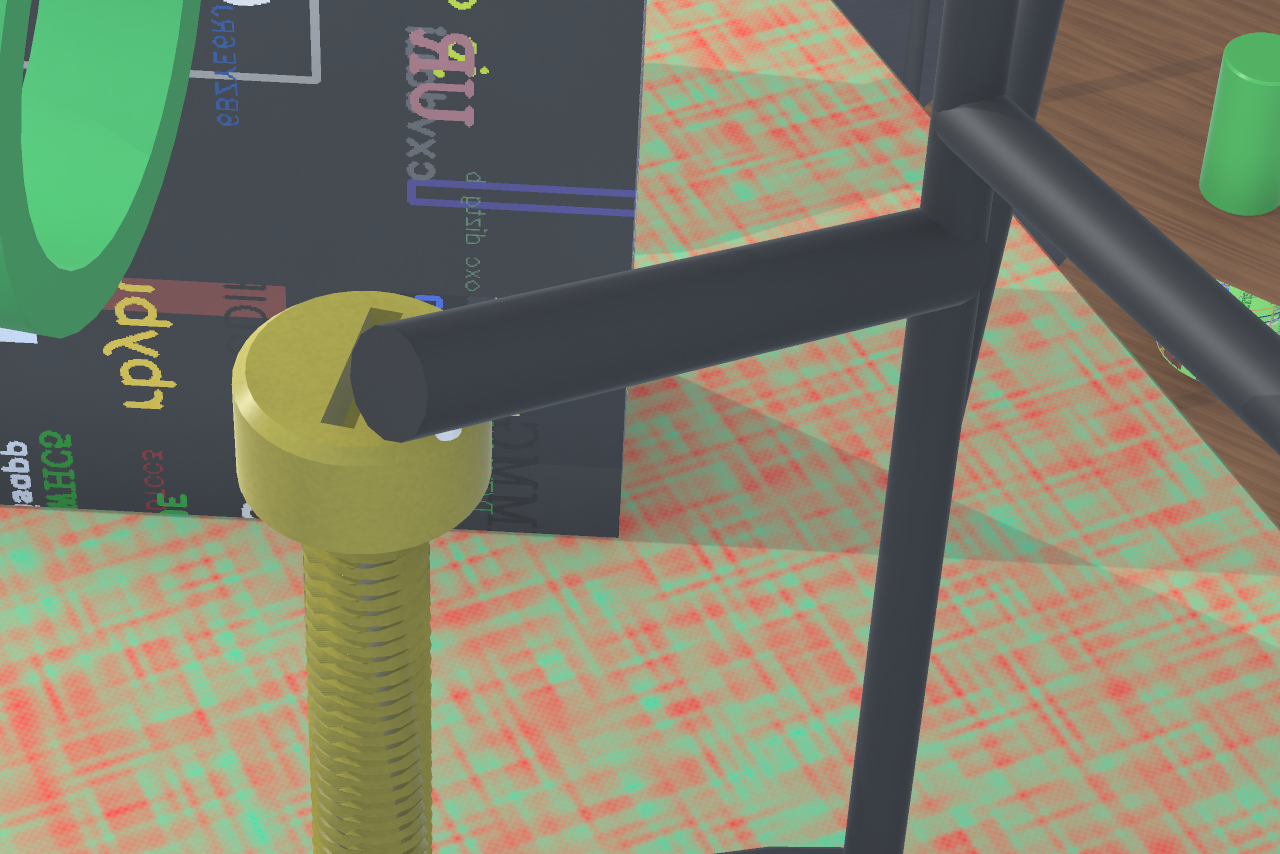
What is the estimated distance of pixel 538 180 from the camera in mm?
662

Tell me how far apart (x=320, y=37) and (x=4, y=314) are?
0.447ft

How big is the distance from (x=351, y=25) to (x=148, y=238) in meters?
0.066

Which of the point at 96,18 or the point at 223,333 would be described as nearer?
the point at 96,18

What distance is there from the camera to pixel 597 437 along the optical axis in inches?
27.81

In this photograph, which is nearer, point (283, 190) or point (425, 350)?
point (425, 350)

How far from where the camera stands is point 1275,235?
1.703 metres

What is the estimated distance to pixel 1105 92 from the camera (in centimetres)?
178.1

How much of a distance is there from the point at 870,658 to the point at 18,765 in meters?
0.230

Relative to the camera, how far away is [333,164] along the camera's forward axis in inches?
26.04

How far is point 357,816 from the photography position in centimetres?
45.4

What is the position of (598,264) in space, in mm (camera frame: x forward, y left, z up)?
(676, 8, 31)

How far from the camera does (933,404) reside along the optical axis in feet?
1.535

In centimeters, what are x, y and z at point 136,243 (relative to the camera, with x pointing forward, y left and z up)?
(57.0, 8.2, 3.0)

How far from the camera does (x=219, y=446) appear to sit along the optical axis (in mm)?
712

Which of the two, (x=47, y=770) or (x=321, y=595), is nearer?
(x=321, y=595)

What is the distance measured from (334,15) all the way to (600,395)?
10.3cm
